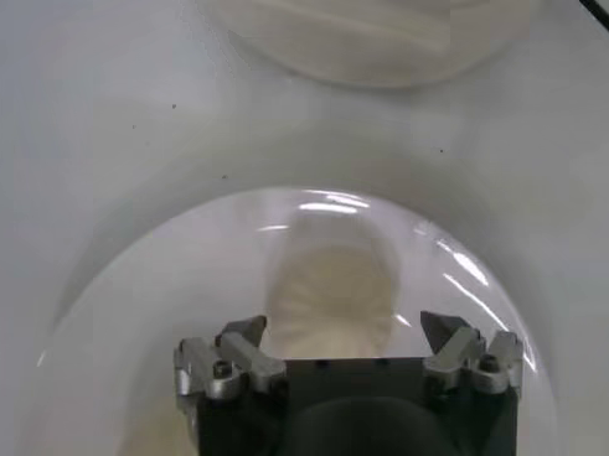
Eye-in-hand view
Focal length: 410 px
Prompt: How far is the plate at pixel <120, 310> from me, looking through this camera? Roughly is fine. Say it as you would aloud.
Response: twenty-five centimetres

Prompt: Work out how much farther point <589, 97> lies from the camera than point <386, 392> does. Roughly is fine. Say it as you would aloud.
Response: sixteen centimetres

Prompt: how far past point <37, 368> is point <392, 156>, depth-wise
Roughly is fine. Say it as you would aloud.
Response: five centimetres

